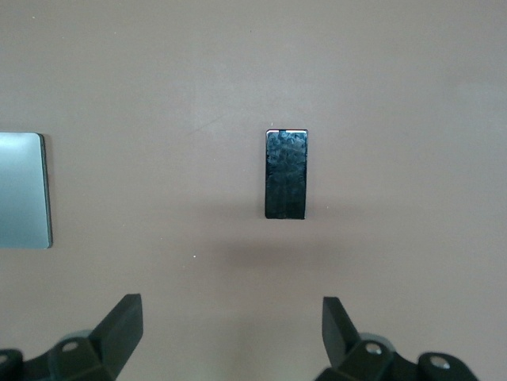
Is the phone at 286,144 beyond where the jaws end up after a 6 in advance along their pointing direction? (yes/no)
yes

The gripper must shift which way to line up with the phone at 286,144, left or right?
The lateral correction needed for the phone at 286,144 is to the right.

How much higher or lower than the tool line is the phone at 286,144, as seen by the wrist camera?
The vertical component of the phone at 286,144's offset from the gripper axis, in the wrist image, is 3.8 in up.

